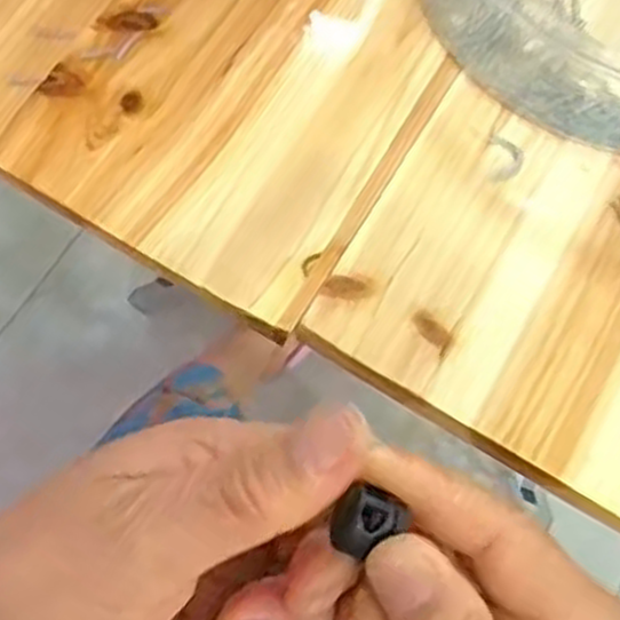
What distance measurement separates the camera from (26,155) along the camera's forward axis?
13.58 inches

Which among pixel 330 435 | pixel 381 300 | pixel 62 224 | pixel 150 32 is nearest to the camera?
pixel 330 435

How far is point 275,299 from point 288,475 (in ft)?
0.448

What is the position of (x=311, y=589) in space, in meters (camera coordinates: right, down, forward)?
(0.000, 0.067, 0.214)

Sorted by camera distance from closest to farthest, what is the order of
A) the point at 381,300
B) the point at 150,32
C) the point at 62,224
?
the point at 381,300
the point at 150,32
the point at 62,224

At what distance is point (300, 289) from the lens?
0.334m

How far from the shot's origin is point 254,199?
0.346 metres

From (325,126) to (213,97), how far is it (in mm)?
47

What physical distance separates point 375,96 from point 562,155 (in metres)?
0.080

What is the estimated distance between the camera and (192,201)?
1.127 ft

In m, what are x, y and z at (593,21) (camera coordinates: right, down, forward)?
(0.123, -0.125, 0.386)

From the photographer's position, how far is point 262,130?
359 mm

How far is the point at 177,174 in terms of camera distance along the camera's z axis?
34.7 cm

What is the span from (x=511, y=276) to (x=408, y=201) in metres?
0.049

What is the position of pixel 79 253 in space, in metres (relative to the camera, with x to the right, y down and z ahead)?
(-0.298, -0.073, 1.146)

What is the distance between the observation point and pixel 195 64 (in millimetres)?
367

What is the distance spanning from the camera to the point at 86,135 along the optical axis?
35.0cm

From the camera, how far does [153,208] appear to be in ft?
1.118

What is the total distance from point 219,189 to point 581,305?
0.480ft

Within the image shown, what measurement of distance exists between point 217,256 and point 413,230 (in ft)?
0.251

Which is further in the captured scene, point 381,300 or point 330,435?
point 381,300

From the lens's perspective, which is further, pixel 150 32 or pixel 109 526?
pixel 150 32
